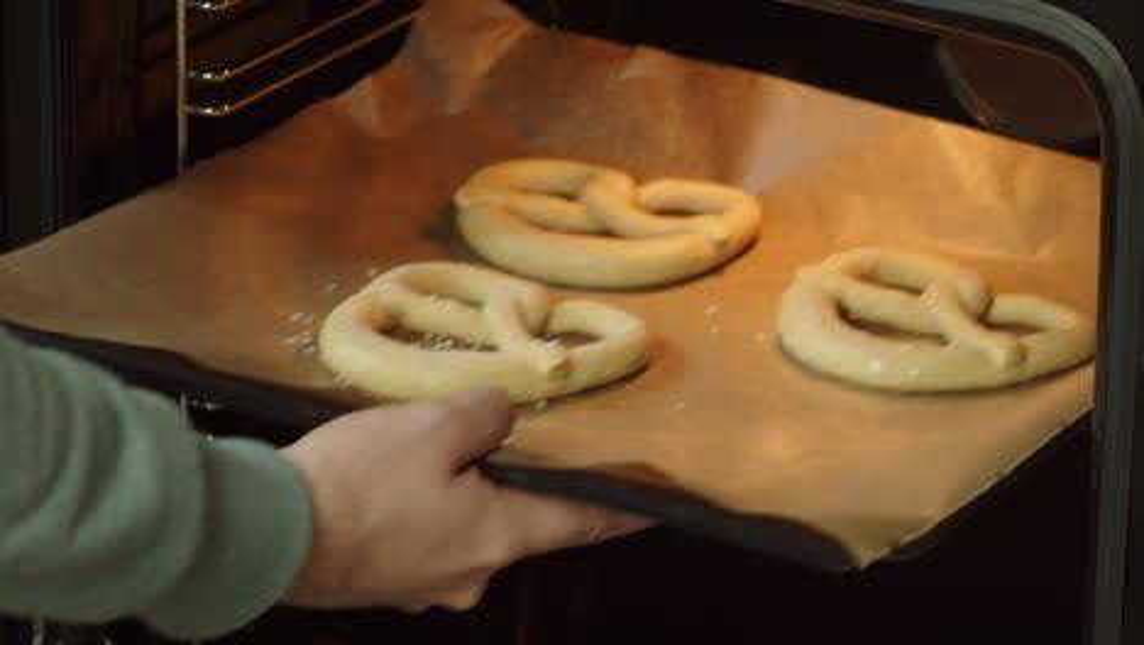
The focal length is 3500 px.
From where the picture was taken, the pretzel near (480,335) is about 147cm away.
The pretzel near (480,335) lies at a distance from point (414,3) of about 22cm.
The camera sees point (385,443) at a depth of 127cm.
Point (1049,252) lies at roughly 154cm from the camera.
